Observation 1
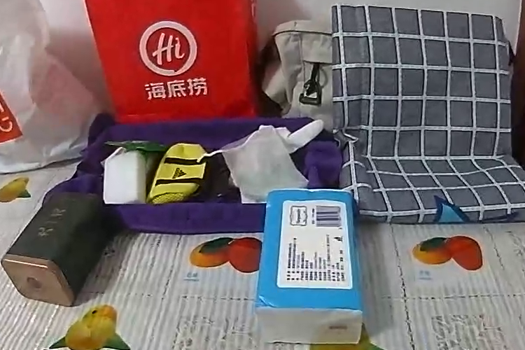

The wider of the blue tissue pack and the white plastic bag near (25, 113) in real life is the white plastic bag.
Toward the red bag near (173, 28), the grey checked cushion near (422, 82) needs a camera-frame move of 13.5 inches to the left, 3.3 inches up and 0.8 inches forward.
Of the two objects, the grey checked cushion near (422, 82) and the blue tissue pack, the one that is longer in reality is the grey checked cushion.
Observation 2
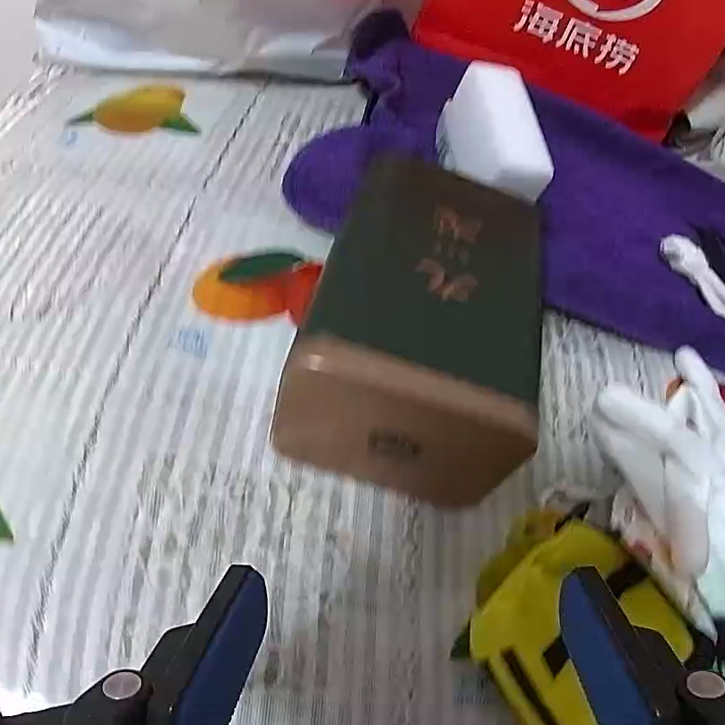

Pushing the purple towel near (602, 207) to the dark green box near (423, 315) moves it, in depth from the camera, closer
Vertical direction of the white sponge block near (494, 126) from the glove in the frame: up
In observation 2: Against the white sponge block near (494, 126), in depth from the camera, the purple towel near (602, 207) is farther.
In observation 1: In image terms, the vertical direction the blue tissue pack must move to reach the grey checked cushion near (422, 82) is up.
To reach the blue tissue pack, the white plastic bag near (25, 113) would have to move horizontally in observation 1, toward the right.
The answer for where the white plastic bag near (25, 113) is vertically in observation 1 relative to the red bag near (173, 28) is down.
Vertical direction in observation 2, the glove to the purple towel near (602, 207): up.
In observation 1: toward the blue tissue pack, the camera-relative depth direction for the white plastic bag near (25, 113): closer
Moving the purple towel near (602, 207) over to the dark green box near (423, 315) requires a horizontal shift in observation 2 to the left.
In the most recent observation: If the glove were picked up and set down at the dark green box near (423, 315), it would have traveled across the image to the left.
